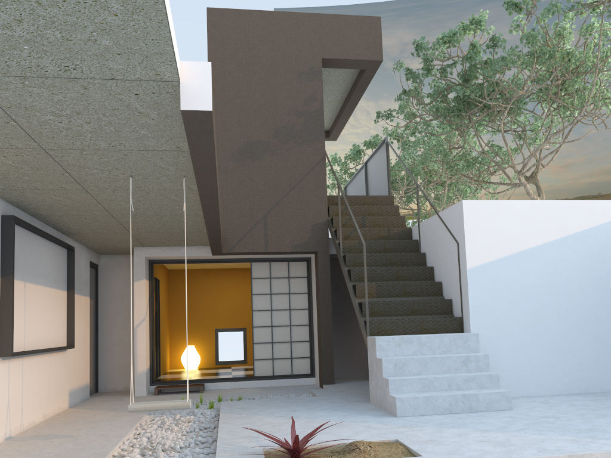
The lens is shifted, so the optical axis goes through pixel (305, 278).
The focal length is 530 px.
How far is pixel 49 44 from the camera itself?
7.42 feet

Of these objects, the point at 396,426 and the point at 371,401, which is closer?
the point at 396,426

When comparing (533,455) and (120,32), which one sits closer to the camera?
(120,32)

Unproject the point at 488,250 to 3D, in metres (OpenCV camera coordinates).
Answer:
(2.08, -0.32, 6.00)

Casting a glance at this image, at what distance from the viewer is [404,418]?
481cm

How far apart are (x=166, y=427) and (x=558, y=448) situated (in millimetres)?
3566

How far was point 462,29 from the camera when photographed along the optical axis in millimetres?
8099

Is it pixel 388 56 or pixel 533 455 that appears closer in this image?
pixel 533 455

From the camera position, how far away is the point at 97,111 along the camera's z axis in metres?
2.97

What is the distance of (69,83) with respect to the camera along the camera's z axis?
2.63 m

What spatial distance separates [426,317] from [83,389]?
4810 mm

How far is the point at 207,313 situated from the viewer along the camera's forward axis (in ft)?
36.1

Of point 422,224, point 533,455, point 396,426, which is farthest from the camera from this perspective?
point 422,224

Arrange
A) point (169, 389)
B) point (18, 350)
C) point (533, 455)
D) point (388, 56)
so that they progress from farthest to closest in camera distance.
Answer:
point (388, 56)
point (169, 389)
point (18, 350)
point (533, 455)

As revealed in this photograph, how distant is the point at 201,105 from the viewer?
8.71 ft

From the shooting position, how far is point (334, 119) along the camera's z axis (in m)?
11.1

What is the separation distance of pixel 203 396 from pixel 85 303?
2.17 m

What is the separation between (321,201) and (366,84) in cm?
263

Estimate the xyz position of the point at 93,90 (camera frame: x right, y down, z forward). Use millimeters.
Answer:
(-1092, -968, 2712)

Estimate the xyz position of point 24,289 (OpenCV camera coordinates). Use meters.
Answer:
(-2.80, 0.11, 5.25)

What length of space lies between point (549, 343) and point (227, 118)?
17.7 ft

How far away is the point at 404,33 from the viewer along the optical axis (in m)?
20.8

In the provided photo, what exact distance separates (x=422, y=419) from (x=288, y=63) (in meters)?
5.83
